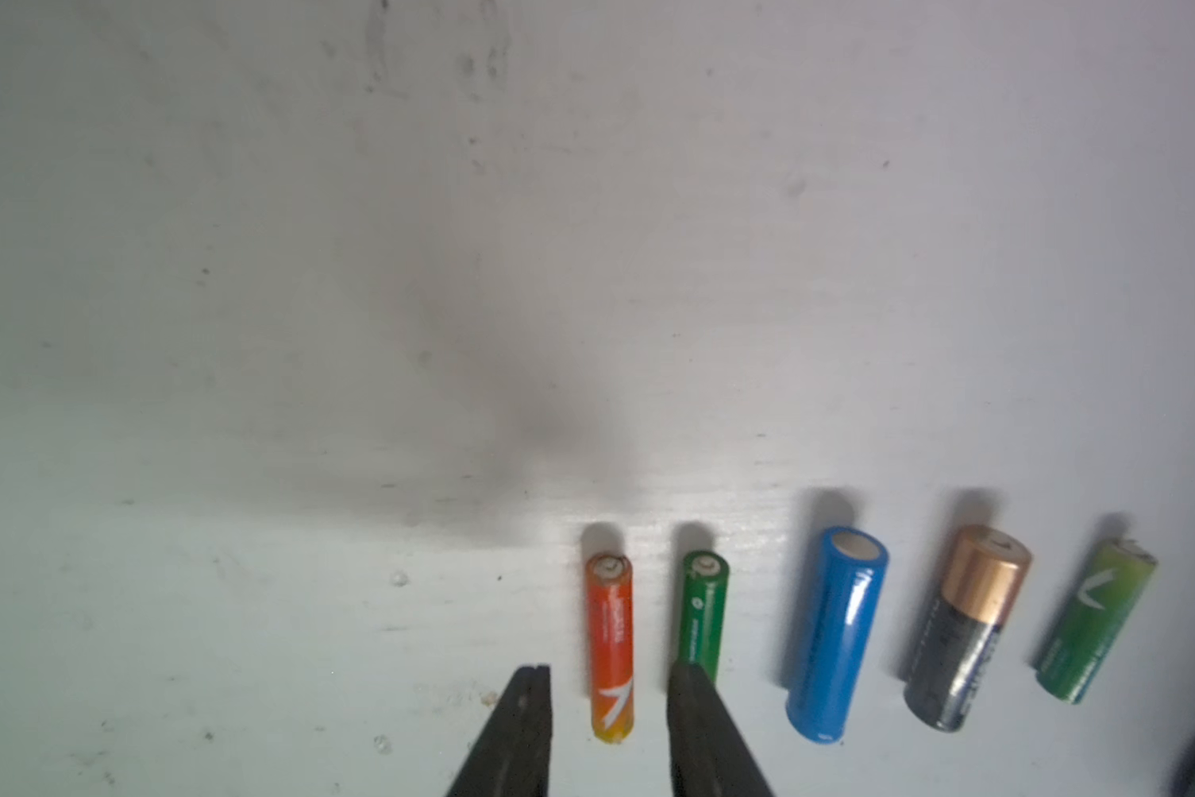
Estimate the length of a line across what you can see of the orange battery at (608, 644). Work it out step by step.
Physical size ≈ 4.4 cm
Opposite edges: (607, 552), (611, 743)
Size in pixels = √((611 - 607)² + (743 - 552)²) = 191 px
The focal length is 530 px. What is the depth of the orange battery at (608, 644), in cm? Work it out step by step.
Depth = focal length · physical size / size in pixels = 530 · 4.4 / 191 = 12.2 cm
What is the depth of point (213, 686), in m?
0.115
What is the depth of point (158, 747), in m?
0.118
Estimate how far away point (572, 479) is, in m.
0.110
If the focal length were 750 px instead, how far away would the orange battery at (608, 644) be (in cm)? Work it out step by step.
Depth = focal length · physical size / size in pixels = 750 · 4.4 / 191 = 17.3 cm
